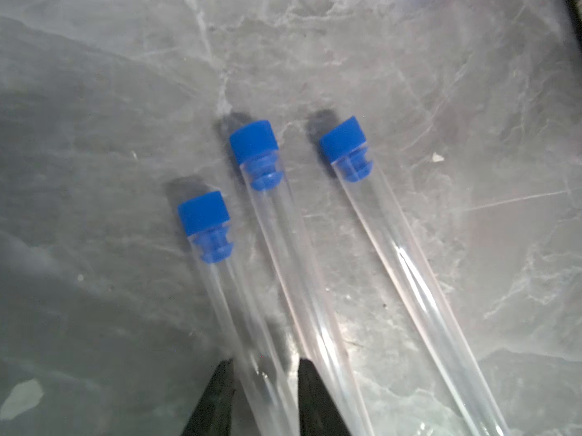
Q: How far does the surface at (298, 136) sit from the surface at (133, 336), in millimetres?
A: Just about 90 mm.
Q: How far off is the surface at (234, 223) from the surface at (79, 53), in millimetres?
A: Close to 75 mm.
Q: Tell me the distance between the surface at (408, 434) and the surface at (320, 197). Measure in millimetres.
A: 100 mm
Q: Looking at this photo, what's the depth of the surface at (298, 136), in millimetres?
A: Around 109 mm.
Q: the depth at the surface at (234, 223), in millimetres?
A: About 100 mm from the camera.
Q: I want to know how far the surface at (79, 53) is from the camera. Measure in millimetres.
A: Roughly 87 mm from the viewpoint.
Q: distance camera the surface at (408, 434)
Measure in millimetres.
A: 119 mm from the camera.
Q: what depth is the surface at (291, 176) at
Measure in millimetres.
A: Depth: 108 mm.
